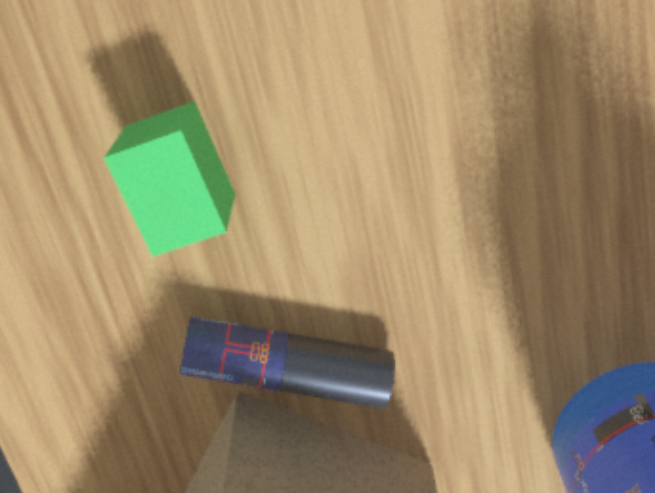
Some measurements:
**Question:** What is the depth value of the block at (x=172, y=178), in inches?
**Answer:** 8.5 in.

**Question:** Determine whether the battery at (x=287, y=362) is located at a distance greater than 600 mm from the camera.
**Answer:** no

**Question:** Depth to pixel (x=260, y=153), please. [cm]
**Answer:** Depth: 24.0 cm.

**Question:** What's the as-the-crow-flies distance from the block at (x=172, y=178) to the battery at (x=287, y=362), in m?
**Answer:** About 0.070 m, straight-line.

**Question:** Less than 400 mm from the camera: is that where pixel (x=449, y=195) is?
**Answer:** yes

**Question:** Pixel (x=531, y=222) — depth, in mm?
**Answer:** It's about 251 mm away.

